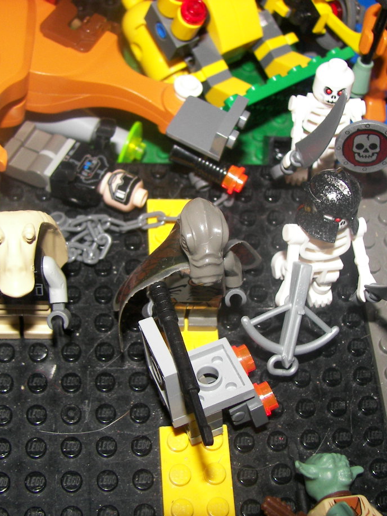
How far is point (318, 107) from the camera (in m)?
0.19
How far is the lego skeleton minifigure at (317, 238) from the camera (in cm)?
17.9
